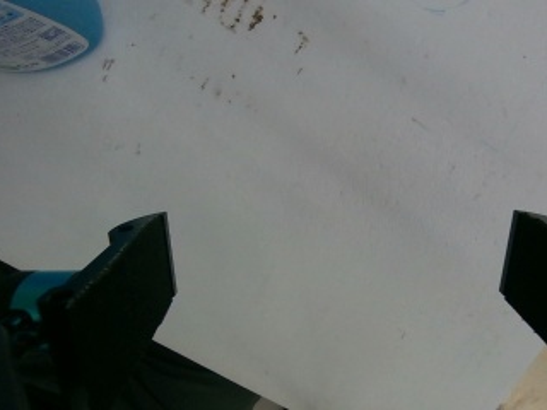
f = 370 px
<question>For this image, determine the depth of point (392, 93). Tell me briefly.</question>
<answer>Along the camera's viewing axis, point (392, 93) is 9.8 inches out.</answer>
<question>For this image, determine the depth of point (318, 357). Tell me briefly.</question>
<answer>Along the camera's viewing axis, point (318, 357) is 11.1 inches out.</answer>
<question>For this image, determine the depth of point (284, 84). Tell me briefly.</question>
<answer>Along the camera's viewing axis, point (284, 84) is 9.9 inches out.</answer>
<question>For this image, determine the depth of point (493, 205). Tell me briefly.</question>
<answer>Along the camera's viewing axis, point (493, 205) is 10.1 inches out.</answer>
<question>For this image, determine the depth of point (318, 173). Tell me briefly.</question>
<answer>Along the camera's viewing axis, point (318, 173) is 10.2 inches out.</answer>
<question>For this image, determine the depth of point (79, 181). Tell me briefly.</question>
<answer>Along the camera's viewing axis, point (79, 181) is 10.6 inches out.</answer>
